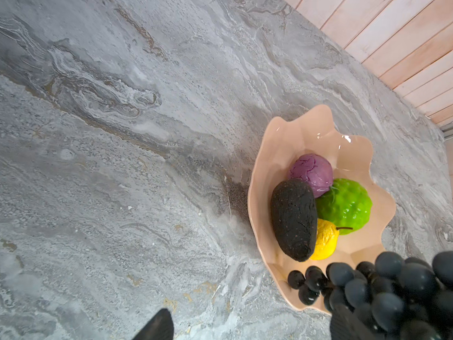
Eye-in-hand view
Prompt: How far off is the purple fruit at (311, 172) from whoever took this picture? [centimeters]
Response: 27.7 centimetres

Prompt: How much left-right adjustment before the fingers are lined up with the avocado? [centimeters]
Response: 5.0 centimetres to the right

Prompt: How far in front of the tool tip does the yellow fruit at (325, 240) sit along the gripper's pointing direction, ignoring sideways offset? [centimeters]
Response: 14.8 centimetres

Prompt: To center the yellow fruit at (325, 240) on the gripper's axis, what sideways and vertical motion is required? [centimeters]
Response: 9.3 centimetres to the right, 7.5 centimetres down

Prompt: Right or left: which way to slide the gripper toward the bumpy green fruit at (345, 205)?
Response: Right

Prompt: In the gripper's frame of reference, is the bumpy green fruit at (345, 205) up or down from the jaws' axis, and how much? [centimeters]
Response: 4.5 centimetres down

